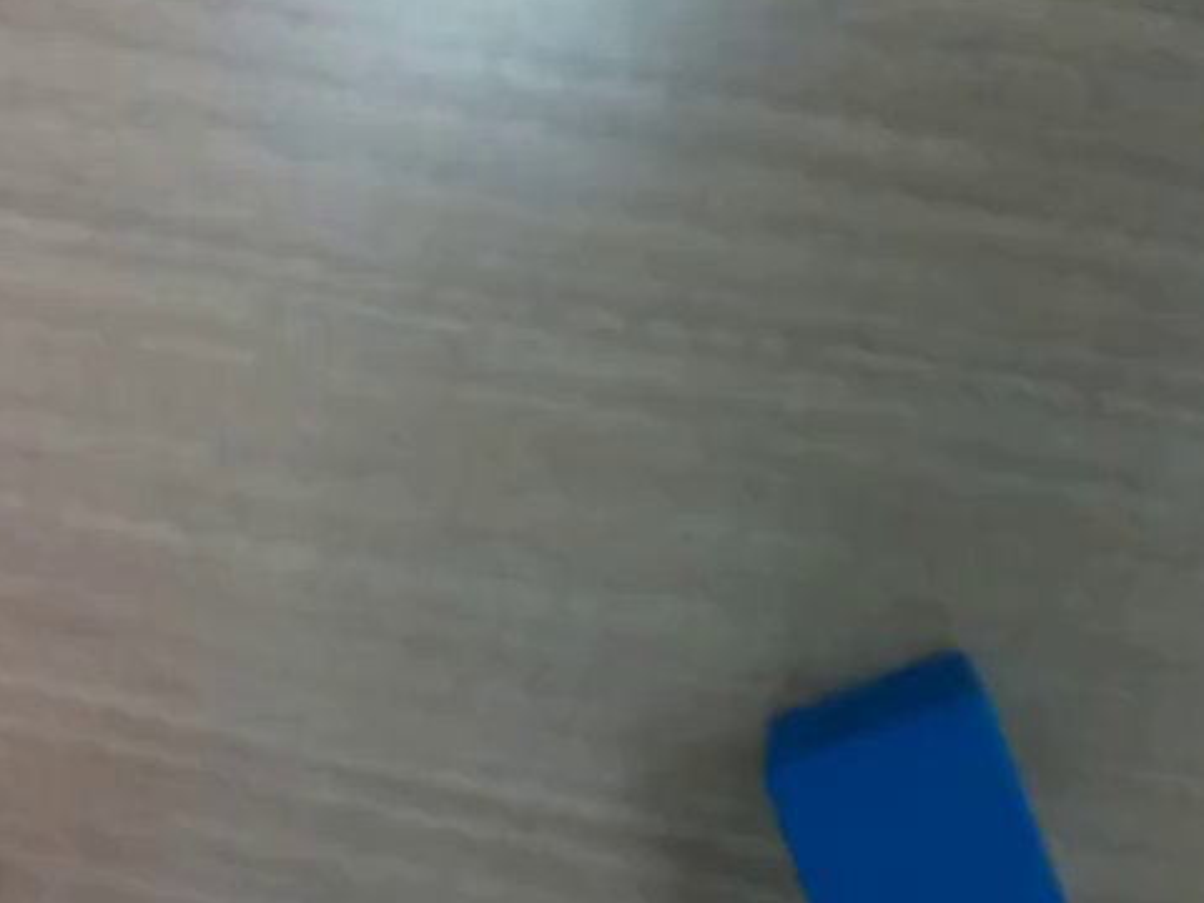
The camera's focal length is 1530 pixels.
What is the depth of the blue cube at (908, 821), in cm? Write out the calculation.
Real size ~ 2.5 cm
Endpoints: (797, 863), (1020, 780)
Size in pixels = sqrt((1020 - 797)**2 + (863 - 780)**2) = 238 px
Depth = focal length * real size / size in pixels = 1530 * 2.5 / 238 = 16.1 cm
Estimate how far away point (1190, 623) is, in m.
0.182
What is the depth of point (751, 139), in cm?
17.8
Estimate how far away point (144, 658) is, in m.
0.189
